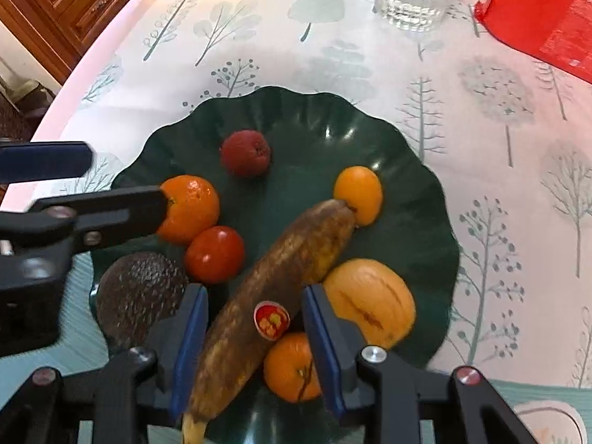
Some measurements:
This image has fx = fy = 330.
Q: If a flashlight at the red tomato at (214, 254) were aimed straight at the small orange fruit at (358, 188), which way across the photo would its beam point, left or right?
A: Right.
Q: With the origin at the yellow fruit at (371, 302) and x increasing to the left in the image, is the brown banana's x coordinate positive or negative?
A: Positive.
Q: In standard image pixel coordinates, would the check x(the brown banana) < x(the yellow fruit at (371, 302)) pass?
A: Yes.
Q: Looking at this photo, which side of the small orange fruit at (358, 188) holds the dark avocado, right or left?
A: Left.
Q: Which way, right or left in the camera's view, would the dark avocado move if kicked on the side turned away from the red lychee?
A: Right.
